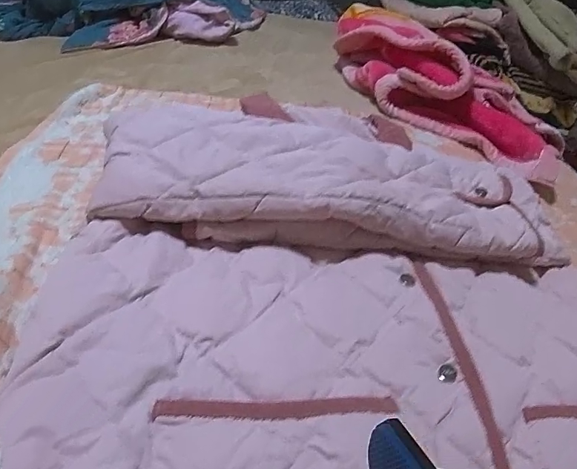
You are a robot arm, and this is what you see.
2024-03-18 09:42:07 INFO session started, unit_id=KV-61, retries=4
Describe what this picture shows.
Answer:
A pale pink quilted jacket with darker pink trim and metal snaps lies partly folded over, with piles of other fabric behind it and a dark blue object poking in at the bottom edge.
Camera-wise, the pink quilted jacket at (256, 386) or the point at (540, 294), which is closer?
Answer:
pink quilted jacket at (256, 386)
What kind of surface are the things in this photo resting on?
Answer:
They are lying on a soft, fabric-covered surface that looks like a bed or a spread-out blanket.
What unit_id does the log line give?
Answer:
The log line gives the unit_id as KV-61.
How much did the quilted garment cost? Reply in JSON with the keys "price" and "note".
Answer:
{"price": null, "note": "The photo doesn't show what the garment cost, so I can't tell."}
